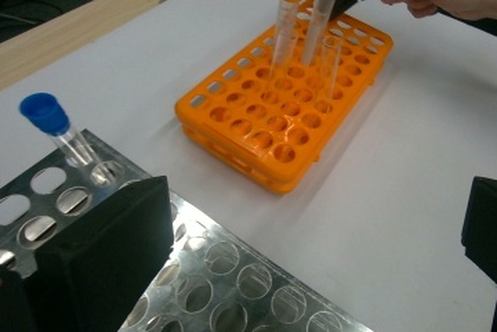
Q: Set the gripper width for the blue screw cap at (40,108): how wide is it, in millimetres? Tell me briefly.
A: Around 15 mm across.
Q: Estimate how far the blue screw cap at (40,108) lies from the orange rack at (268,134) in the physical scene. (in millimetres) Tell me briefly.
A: Roughly 152 mm in a straight line.
